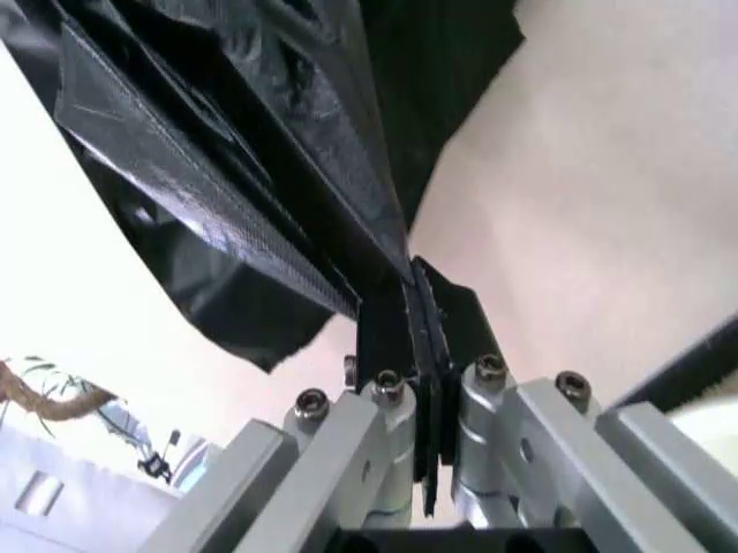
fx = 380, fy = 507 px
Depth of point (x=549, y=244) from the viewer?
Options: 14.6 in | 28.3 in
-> 14.6 in
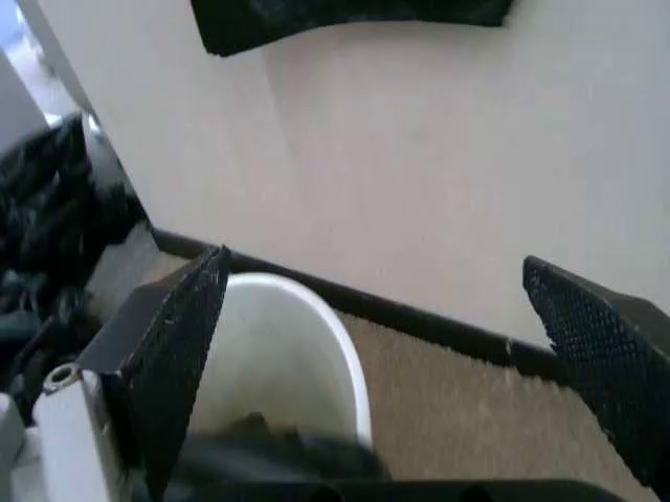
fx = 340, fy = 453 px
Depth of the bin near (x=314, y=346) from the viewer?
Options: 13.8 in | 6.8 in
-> 13.8 in
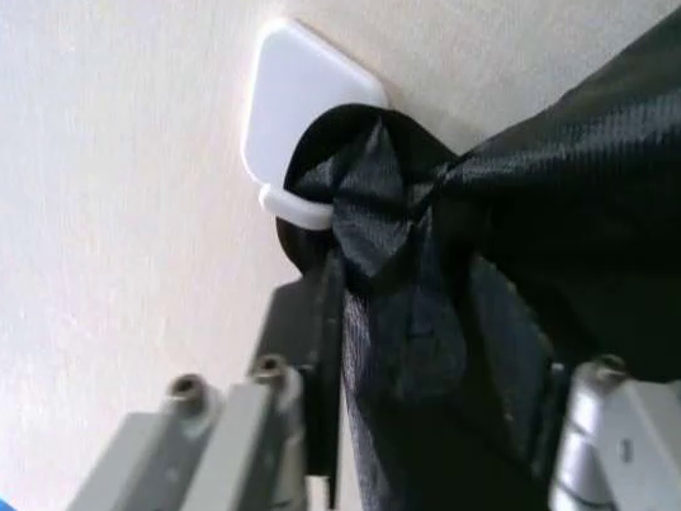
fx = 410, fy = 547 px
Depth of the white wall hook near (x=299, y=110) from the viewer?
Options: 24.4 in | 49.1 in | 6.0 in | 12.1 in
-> 6.0 in
